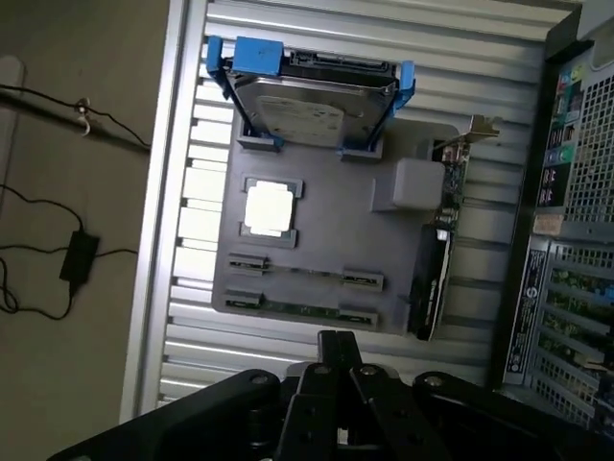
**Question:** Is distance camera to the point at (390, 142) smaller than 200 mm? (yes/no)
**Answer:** No

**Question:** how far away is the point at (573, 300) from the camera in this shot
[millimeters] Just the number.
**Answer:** 304

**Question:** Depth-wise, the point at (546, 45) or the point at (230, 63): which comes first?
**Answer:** point at (230, 63)

